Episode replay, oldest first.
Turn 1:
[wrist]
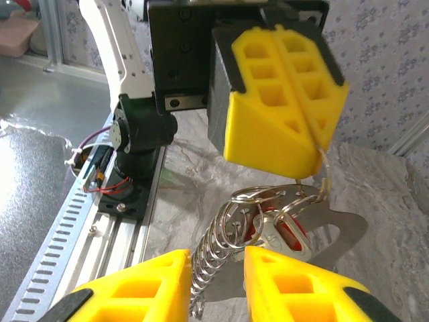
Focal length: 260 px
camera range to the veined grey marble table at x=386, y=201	24.0 inches
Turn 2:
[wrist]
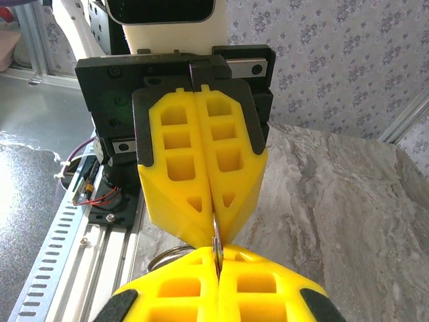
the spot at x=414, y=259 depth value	20.0 inches
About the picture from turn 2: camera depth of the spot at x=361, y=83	28.0 inches
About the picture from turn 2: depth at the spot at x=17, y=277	13.4 inches
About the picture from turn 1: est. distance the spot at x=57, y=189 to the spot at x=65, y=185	0.5 inches
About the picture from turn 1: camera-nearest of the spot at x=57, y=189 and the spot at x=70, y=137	the spot at x=57, y=189
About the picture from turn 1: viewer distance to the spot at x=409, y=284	18.1 inches
